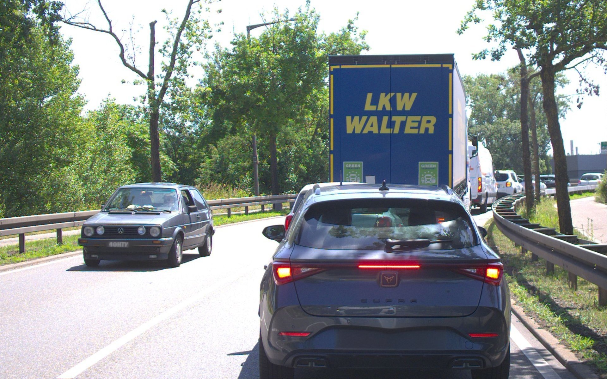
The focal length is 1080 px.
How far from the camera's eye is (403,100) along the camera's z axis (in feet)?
72.8

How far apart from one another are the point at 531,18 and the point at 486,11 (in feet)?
2.85

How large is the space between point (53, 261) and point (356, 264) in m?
13.3

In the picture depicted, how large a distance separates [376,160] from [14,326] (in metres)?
12.4

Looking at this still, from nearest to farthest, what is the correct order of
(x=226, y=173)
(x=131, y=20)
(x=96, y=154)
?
(x=131, y=20)
(x=96, y=154)
(x=226, y=173)

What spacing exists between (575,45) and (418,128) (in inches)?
201

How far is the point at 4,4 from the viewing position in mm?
19909

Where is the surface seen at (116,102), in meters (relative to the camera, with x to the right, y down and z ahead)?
(-7.12, -3.18, 41.77)

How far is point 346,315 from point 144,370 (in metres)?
2.61

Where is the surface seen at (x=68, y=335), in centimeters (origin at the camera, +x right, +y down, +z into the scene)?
(-225, 144, 1044)

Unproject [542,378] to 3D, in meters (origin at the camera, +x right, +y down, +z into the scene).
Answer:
(1.80, 1.43, 8.09)

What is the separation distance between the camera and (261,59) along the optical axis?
4184cm

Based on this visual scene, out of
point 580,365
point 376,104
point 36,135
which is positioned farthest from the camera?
point 36,135

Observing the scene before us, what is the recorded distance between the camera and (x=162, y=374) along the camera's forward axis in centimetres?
834

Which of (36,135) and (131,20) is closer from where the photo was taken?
(131,20)

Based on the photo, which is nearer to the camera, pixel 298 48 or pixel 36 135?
pixel 36 135

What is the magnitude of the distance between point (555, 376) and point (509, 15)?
11829 millimetres

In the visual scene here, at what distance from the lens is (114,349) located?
949cm

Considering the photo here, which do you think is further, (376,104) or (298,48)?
(298,48)

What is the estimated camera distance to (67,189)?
34.9 metres

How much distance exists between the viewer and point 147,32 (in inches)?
1237

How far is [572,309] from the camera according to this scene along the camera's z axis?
36.9 feet

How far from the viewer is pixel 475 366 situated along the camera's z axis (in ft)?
21.9
